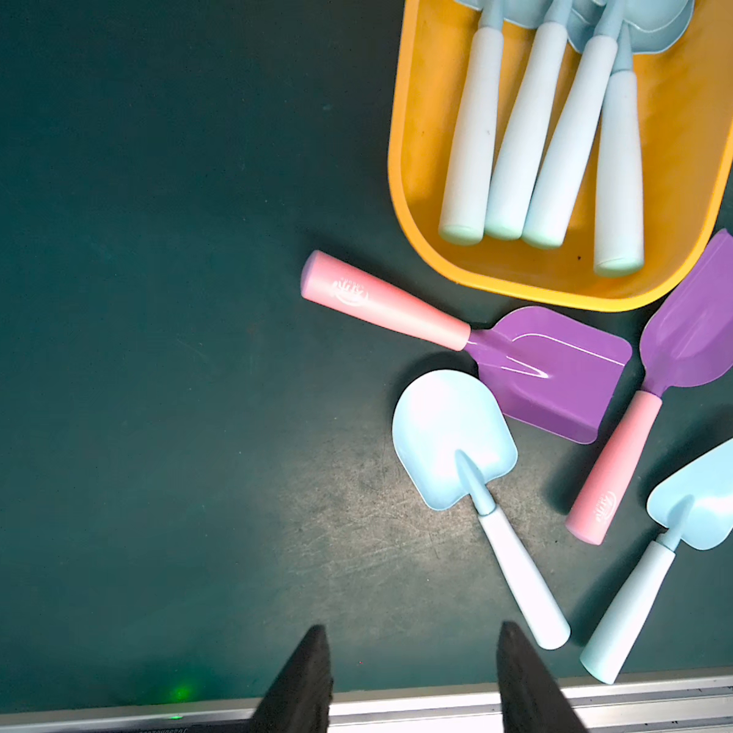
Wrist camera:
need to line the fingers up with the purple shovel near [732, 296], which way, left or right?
Easy: right.
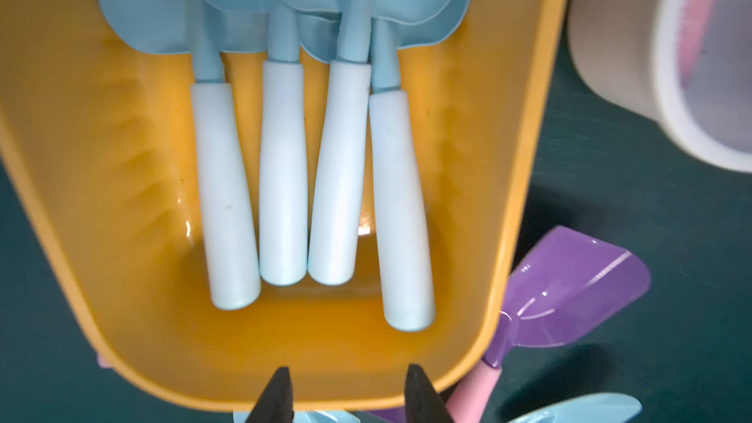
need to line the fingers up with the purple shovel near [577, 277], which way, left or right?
Easy: right.
